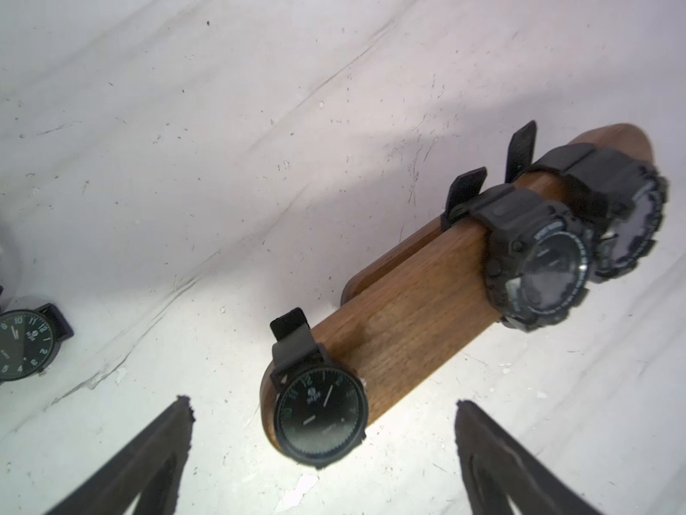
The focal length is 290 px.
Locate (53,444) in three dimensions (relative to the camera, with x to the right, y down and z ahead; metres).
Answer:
(-0.188, 0.114, 0.178)

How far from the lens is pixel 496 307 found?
0.149 metres

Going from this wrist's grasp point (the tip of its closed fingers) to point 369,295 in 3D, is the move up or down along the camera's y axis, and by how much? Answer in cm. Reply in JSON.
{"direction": "up", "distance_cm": 3.2}

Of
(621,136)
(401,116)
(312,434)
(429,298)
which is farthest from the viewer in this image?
(401,116)

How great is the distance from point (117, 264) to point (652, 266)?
0.442 m

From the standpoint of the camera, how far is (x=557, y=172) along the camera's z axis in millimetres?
162

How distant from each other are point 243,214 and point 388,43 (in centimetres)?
18.0

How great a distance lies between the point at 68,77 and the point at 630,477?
0.525 metres

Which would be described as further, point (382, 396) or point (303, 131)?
point (303, 131)

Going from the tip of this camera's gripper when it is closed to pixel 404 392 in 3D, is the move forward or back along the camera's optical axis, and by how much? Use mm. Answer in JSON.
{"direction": "forward", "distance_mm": 49}

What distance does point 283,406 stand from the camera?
4.62 inches

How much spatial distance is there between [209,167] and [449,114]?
0.652 feet

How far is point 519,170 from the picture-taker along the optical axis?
0.183 m

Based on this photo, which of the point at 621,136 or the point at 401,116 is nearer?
the point at 621,136

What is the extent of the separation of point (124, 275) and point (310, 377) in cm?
16.0

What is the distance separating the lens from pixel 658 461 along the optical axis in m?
0.262

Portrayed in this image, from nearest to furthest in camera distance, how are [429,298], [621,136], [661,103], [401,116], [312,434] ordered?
[312,434] < [429,298] < [621,136] < [401,116] < [661,103]

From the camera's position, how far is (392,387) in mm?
141

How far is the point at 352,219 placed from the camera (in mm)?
226

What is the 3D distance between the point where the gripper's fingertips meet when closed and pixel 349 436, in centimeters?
3.8

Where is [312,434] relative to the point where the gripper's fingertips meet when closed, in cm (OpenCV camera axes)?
(-0.7, 2.0, 2.5)

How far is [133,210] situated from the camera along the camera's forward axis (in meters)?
0.196

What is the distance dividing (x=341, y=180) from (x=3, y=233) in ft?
0.768

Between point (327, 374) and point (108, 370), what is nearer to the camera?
point (327, 374)

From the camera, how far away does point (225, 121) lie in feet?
0.698

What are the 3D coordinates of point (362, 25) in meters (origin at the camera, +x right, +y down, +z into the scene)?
(0.015, -0.180, 0.240)

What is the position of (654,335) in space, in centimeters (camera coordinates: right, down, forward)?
(27.2, 6.4, 27.1)
